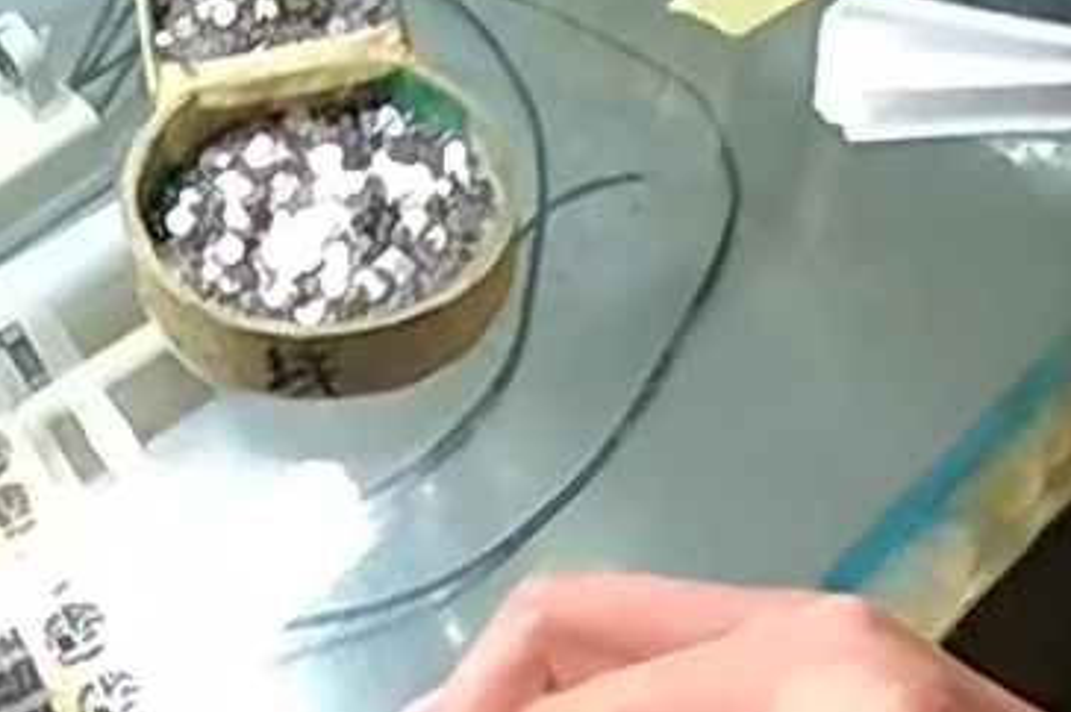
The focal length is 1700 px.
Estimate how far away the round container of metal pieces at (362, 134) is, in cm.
35.9
